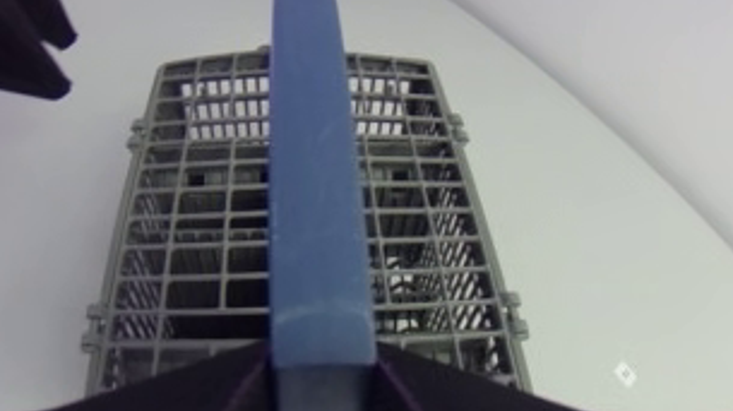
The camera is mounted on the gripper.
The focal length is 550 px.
camera depth of the surface at (306, 359) ... 3 in.
the surface at (400, 361)-to-blue handle at (313, 164) depth gap ... 1 in.
the surface at (489, 188) to the surface at (441, 128) depth separation ... 8 in.
the surface at (659, 198) distance from lens ... 20 in.
camera distance the surface at (722, 138) minus the surface at (22, 294) ... 8 in.
